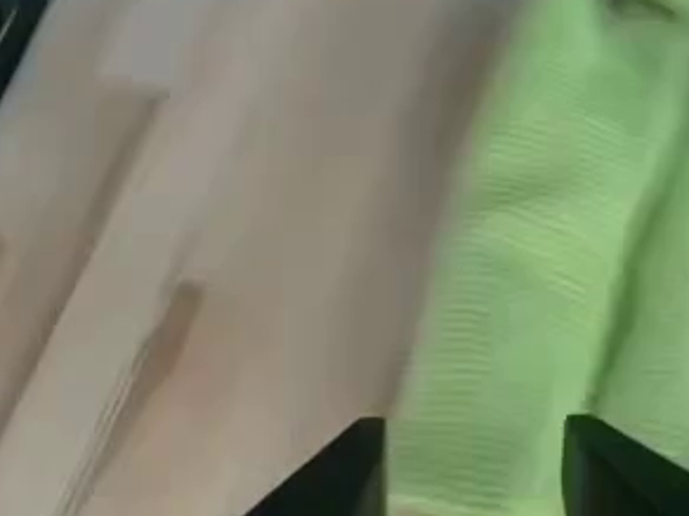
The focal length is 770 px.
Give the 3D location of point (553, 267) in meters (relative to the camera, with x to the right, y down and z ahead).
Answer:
(0.043, 0.002, 0.154)

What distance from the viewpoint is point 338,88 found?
236mm

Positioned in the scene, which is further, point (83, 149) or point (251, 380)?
point (83, 149)

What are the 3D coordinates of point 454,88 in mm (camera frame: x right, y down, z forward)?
(31, -47, 216)

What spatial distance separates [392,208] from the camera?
211 mm

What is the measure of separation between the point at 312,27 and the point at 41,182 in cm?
11.4

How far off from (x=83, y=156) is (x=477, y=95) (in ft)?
0.477

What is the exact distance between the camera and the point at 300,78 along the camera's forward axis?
0.244m

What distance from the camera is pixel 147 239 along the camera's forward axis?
25.1cm

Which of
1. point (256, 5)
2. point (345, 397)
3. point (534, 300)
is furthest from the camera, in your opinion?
point (256, 5)

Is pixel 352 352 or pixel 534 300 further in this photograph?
pixel 352 352

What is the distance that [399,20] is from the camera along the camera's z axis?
0.767ft

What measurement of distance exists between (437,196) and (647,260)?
0.062 meters

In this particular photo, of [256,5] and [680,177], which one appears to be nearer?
[680,177]

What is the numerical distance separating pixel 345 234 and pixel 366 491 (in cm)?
13.8

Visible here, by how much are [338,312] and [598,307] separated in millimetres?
75

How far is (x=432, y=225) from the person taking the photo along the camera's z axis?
0.666 ft

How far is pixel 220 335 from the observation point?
0.733 feet

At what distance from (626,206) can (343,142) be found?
93mm

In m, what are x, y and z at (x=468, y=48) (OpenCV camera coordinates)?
(0.035, -0.059, 0.218)

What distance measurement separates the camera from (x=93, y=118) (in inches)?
11.21

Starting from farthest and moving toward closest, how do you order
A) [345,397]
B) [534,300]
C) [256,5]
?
[256,5] > [345,397] > [534,300]

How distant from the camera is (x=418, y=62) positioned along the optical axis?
0.737 feet
